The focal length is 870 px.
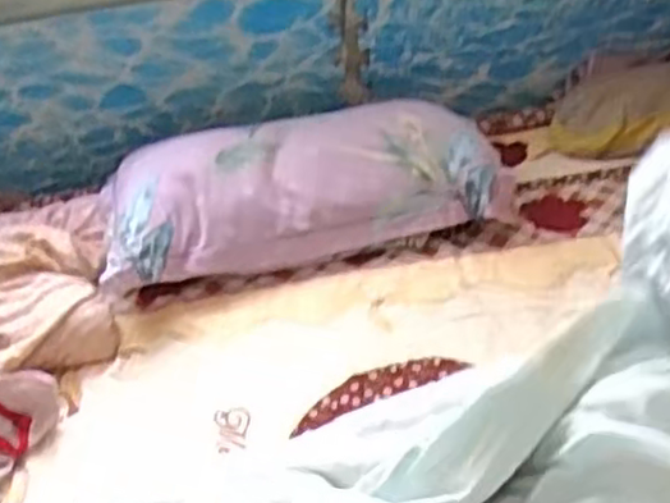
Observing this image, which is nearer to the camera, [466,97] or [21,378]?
[21,378]

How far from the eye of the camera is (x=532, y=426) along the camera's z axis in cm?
83.2

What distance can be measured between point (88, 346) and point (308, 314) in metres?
0.363

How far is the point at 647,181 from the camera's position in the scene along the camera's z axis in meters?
1.066

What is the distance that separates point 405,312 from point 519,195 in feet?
1.236

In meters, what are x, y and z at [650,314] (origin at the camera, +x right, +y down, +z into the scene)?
(0.354, 0.071, 0.993)

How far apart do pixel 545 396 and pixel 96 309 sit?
0.845 m

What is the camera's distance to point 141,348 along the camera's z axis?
1.425 metres

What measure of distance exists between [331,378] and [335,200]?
1.179ft

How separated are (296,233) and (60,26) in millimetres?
672

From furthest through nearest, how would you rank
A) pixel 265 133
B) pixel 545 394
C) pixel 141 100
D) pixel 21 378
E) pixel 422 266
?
pixel 141 100 → pixel 265 133 → pixel 422 266 → pixel 21 378 → pixel 545 394

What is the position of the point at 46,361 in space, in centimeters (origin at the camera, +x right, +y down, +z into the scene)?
(-46.2, 17.6, 138.0)

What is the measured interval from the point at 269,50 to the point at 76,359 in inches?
29.92

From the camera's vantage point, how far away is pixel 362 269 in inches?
59.81

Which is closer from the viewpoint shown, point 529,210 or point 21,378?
point 21,378

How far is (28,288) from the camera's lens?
148.3 cm

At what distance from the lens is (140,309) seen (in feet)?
4.985

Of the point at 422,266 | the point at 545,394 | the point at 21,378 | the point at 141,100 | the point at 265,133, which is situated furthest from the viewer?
the point at 141,100

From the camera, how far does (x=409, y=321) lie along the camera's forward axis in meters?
1.391

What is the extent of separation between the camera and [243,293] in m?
1.506

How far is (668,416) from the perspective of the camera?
0.749 m

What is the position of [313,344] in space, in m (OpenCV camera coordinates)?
(-0.033, 0.148, 1.380)

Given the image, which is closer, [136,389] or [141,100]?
[136,389]
